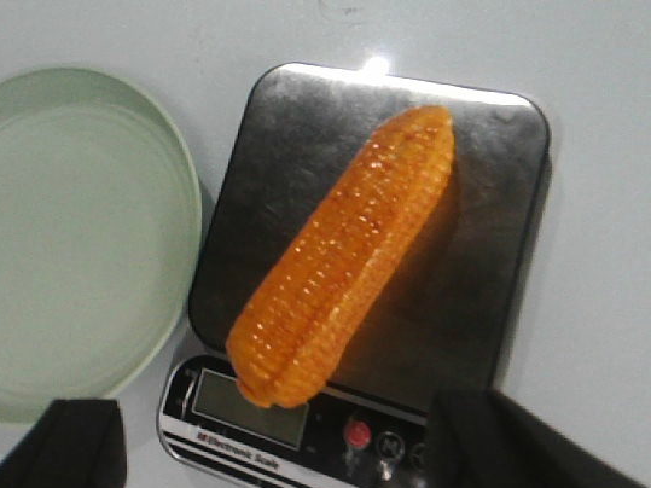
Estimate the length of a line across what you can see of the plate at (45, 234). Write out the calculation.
Physical size ≈ 19.5 cm
Edges: (0, 420), (87, 70)
Size in pixels = sqrt((87 - 0)^2 + (420 - 70)^2) = 361 px
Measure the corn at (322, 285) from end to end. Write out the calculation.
Physical size ≈ 13.6 cm
Edges: (250, 399), (437, 106)
Size in pixels = sqrt((437 - 250)^2 + (399 - 106)^2) = 348 px
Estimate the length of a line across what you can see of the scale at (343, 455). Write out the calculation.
Physical size ≈ 13.8 cm
Edges: (201, 255), (507, 336)
Size in pixels = sqrt((507 - 201)^2 + (336 - 255)^2) = 317 px
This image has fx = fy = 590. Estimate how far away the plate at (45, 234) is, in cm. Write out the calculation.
Depth = focal length * physical size / size in pixels = 590 * 19.5 / 361 = 31.9 cm
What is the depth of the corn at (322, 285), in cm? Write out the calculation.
Depth = focal length * physical size / size in pixels = 590 * 13.6 / 348 = 23.1 cm
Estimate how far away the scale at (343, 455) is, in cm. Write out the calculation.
Depth = focal length * physical size / size in pixels = 590 * 13.8 / 317 = 25.7 cm
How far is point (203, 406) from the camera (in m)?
0.284
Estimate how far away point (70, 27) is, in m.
0.381
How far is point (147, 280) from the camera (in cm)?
32.1
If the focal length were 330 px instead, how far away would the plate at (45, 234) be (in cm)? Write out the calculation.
Depth = focal length * physical size / size in pixels = 330 * 19.5 / 361 = 17.8 cm
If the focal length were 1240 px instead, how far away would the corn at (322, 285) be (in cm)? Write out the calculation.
Depth = focal length * physical size / size in pixels = 1240 * 13.6 / 348 = 48.5 cm
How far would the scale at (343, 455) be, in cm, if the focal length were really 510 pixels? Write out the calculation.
Depth = focal length * physical size / size in pixels = 510 * 13.8 / 317 = 22.2 cm
